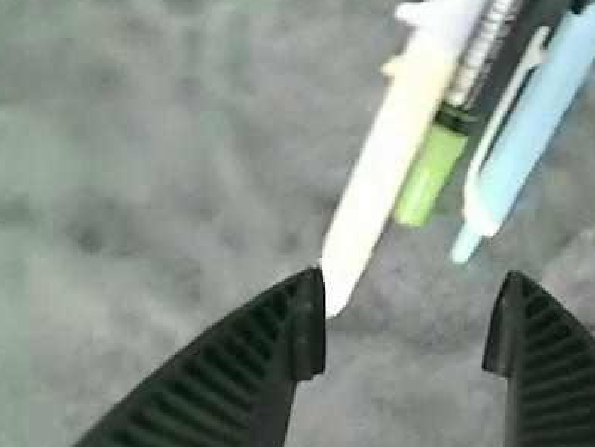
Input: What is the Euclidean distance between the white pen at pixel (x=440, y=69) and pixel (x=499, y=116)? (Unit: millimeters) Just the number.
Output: 20
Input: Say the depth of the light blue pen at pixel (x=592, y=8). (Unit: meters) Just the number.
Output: 0.151
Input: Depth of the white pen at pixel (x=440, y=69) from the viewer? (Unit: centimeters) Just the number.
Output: 15.9
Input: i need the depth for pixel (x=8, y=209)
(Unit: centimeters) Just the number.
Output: 19.1
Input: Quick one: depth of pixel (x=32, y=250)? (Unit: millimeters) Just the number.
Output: 195
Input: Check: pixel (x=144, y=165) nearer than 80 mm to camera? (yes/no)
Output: no
